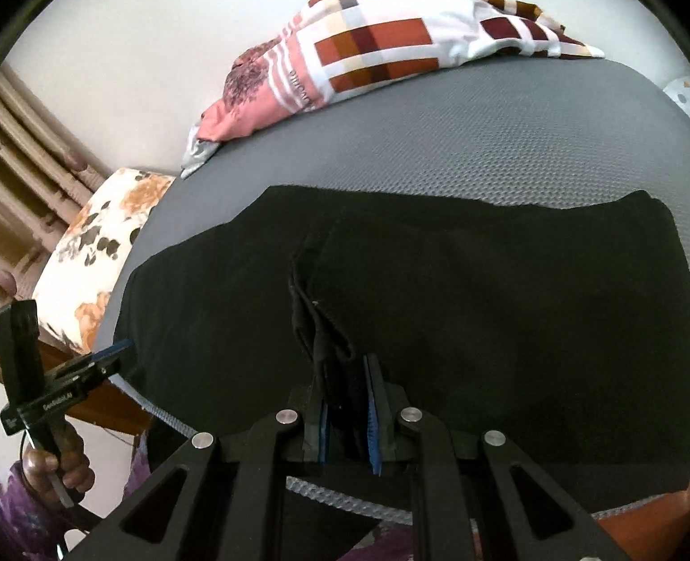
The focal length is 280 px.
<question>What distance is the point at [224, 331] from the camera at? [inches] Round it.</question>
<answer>8 in</answer>
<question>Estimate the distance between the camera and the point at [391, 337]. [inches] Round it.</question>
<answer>6 in</answer>
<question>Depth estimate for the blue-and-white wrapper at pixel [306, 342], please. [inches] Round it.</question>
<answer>This image doesn't seem to have a blue-and-white wrapper in it.</answer>
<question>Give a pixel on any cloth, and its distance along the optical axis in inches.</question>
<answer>[480, 301], 5 in</answer>
